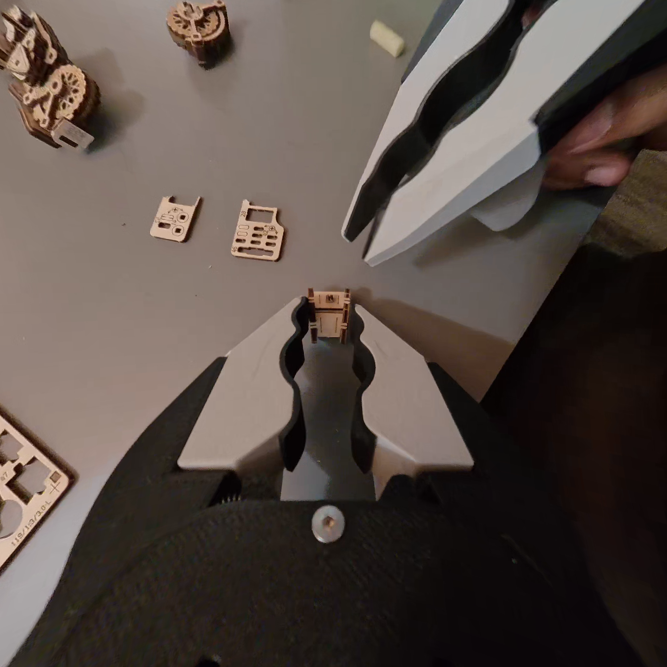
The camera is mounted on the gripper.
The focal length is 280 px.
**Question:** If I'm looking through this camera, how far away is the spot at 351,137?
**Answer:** ~18.3cm.

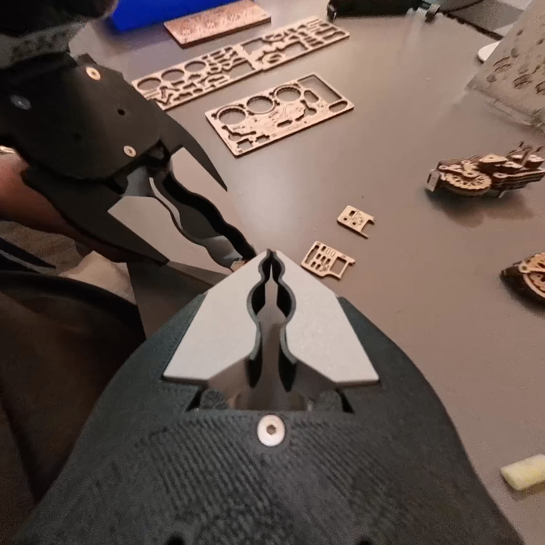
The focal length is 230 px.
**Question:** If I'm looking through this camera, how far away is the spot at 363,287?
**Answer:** ~18.5cm.

